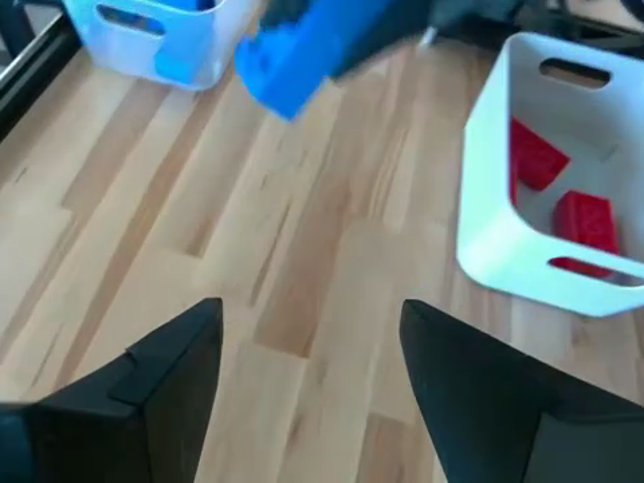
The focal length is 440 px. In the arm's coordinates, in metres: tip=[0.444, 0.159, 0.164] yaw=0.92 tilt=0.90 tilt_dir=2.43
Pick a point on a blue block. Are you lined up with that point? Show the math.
Blue block: pixel (303, 61)
Going straight down, the gripper lands at: (275, 428)
Error right in the image ≈ 0.001 m
Error up in the image ≈ 0.127 m
Image right, in the arm's axes = (cos(yaw), sin(yaw)) = (cos(0.92), sin(0.92)) = (0.606, 0.796)
Image up, in the arm's axes = (-sin(yaw), cos(yaw)) = (-0.796, 0.606)
Move = error right × image right + error up × image up = 0.001 × (0.606, 0.796) + 0.127 × (-0.796, 0.606) = (-0.100, 0.078) m
New position = tip + move = (0.444, 0.159) + (-0.100, 0.078) = (0.344, 0.237) m
Length of the move = √((-0.100)² + 0.078²) = 0.127 m
Lined up (within 0.02 m)? 0.127 ≥ 0.02, so no
